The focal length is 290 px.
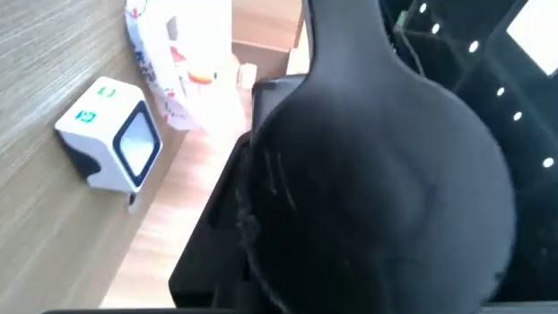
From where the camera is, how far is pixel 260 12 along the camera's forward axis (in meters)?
0.827

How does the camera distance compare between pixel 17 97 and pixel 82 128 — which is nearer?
pixel 17 97

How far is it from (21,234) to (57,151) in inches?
3.41

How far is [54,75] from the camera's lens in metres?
0.276

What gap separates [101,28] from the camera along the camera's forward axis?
33.0 centimetres

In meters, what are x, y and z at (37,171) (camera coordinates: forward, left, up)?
(0.284, 0.236, -0.014)

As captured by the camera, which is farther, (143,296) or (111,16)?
(143,296)

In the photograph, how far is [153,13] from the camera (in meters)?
0.371

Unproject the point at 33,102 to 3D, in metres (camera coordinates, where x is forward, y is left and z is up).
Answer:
(0.260, 0.219, 0.048)

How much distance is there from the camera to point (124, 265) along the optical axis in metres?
0.512

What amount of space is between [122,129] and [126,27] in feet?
0.511

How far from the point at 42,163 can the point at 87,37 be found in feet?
0.456

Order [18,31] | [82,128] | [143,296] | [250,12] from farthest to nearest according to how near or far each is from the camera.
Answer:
[250,12] > [143,296] > [82,128] > [18,31]

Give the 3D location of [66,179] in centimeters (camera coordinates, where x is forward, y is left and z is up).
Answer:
(33.4, 24.3, -2.6)

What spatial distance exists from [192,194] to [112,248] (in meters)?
0.187

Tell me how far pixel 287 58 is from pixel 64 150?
700mm

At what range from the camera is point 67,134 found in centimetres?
29.8

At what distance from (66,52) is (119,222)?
32.0 cm

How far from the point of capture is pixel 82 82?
0.320 meters

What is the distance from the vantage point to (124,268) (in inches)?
19.95

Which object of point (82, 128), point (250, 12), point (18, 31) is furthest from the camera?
point (250, 12)

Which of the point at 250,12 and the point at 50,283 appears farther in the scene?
the point at 250,12

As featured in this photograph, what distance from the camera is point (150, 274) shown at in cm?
51.0
